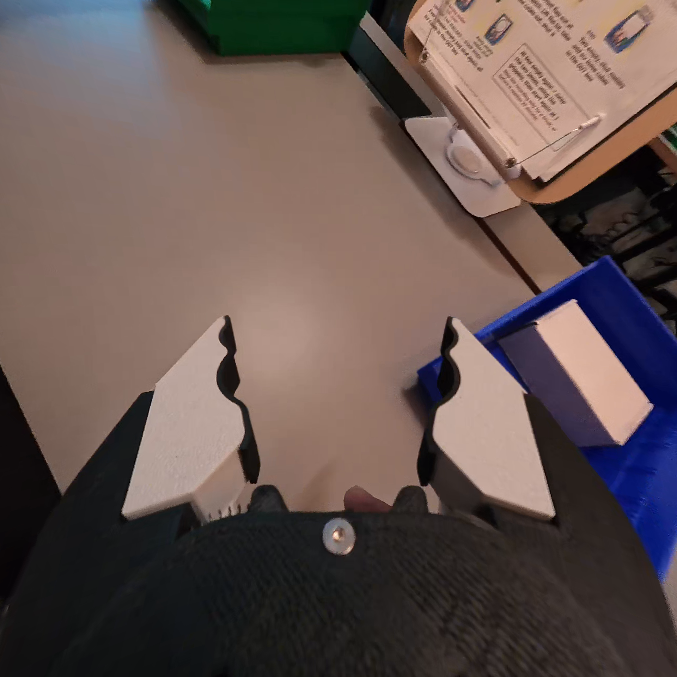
- distance camera to point (269, 296): 296mm.
- estimated depth of point (341, 339): 306mm.
- dist point (385, 425) to point (324, 467): 74mm.
